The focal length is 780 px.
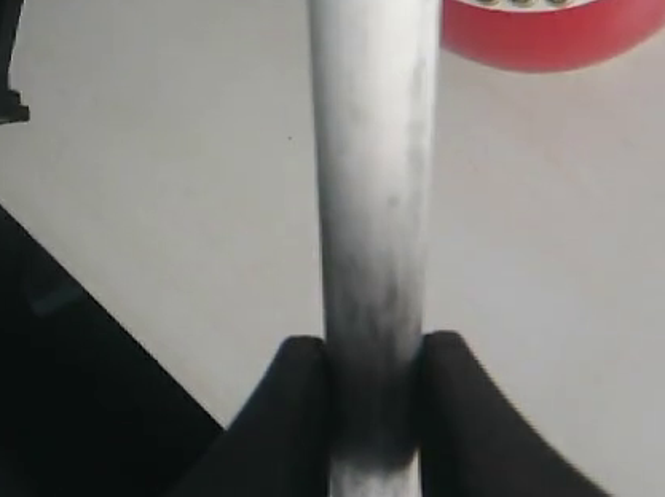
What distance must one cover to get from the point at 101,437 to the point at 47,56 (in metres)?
0.198

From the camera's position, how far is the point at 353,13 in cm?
7.7

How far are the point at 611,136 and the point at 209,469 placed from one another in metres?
0.286

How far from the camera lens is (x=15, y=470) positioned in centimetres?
38.7

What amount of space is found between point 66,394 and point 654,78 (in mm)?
319

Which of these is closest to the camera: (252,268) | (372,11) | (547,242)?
(372,11)

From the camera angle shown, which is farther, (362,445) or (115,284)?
(115,284)

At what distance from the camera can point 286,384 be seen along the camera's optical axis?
10.1 centimetres

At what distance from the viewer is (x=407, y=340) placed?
4.06 inches

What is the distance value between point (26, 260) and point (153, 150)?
0.098 meters

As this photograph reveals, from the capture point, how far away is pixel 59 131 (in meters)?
0.412

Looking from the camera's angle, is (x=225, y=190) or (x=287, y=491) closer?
(x=287, y=491)

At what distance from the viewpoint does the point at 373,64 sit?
80mm

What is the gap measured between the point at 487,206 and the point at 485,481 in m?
0.273

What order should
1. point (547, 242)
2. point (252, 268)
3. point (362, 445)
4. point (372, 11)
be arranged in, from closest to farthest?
point (372, 11), point (362, 445), point (547, 242), point (252, 268)

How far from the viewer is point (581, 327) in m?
0.332

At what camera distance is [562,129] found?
1.100 feet

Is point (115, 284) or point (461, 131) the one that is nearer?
point (461, 131)

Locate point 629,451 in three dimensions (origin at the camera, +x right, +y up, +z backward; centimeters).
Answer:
(12.0, -8.2, -32.6)

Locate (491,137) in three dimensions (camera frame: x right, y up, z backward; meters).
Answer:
(0.071, 0.049, -0.344)

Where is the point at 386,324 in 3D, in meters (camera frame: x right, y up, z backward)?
(0.007, -0.009, -0.100)

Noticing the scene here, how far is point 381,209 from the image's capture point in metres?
0.090

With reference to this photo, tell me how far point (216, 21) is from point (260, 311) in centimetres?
14.5
